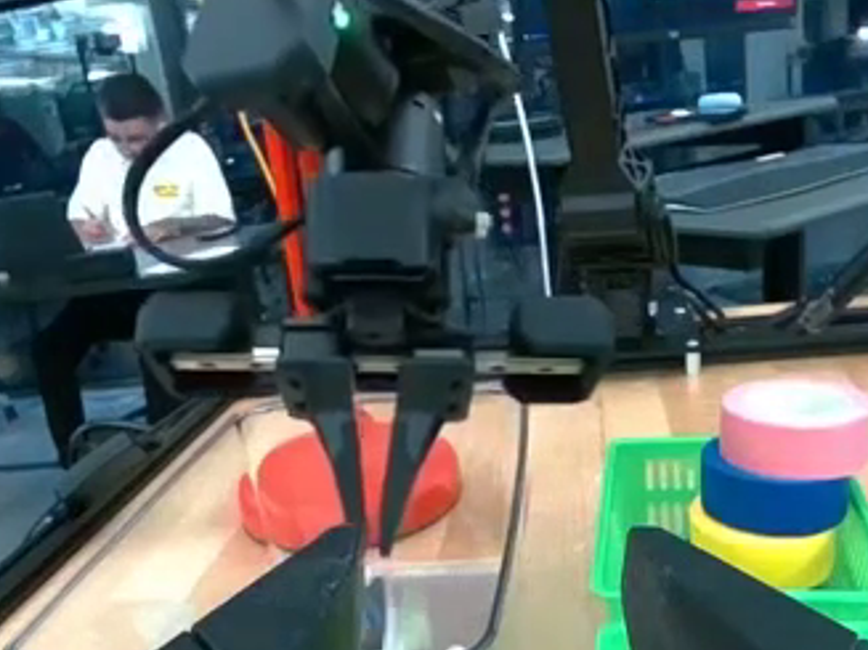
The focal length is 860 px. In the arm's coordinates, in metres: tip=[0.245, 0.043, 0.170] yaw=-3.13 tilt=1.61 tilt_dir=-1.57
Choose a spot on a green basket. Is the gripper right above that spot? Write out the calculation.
Green basket: at (649, 468)
Spot straight below the gripper: below the image
Offset right in the image ≈ 0.104 m
Offset up in the image ≈ 0.340 m
Image right, in the arm's axes = (cos(yaw), sin(yaw)) = (cos(-3.13), sin(-3.13)) = (-1.000, -0.012)
Image up, in the arm's axes = (-sin(yaw), cos(yaw)) = (0.012, -1.000)
Move = offset right · image right + offset up · image up = 0.104 · (-1.000, -0.012) + 0.340 · (0.012, -1.000) = (-0.100, -0.341) m
Target = tip + move = (0.245, 0.043) + (-0.100, -0.341) = (0.145, -0.298) m
Length of the move = √((-0.100)² + (-0.341)²) = 0.355 m
Lined up (within 0.02 m)? 0.355 ≥ 0.02, so no
